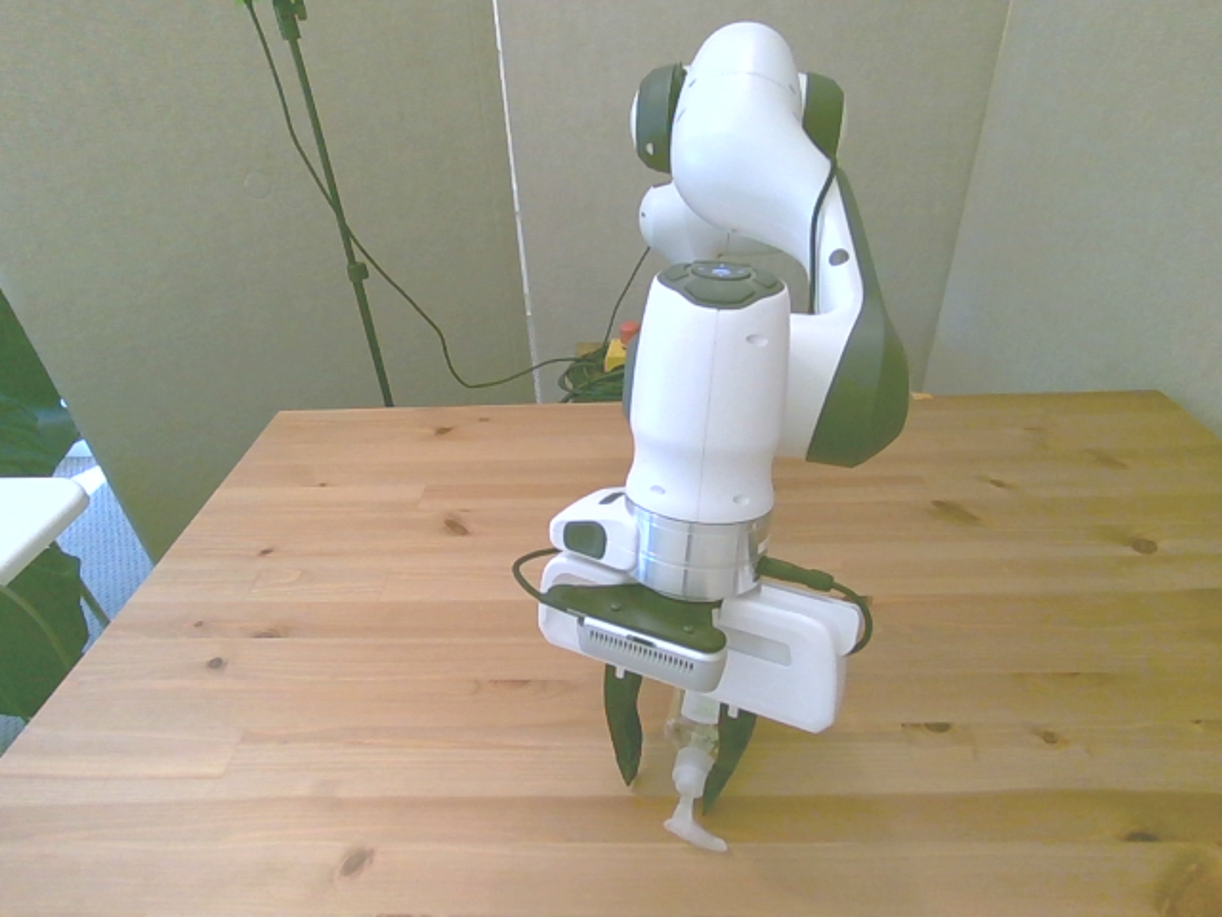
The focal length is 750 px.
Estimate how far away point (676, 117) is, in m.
0.604
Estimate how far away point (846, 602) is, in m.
0.418
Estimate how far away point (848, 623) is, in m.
0.420
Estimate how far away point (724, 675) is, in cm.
45.0
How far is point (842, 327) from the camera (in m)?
0.472
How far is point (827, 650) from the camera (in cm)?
41.5
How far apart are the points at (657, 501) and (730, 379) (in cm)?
7.9
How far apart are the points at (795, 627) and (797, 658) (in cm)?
1.9
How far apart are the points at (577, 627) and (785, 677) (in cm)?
13.9
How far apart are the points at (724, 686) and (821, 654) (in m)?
0.067
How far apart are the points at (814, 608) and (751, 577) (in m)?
0.038
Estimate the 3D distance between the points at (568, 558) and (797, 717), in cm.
16.5
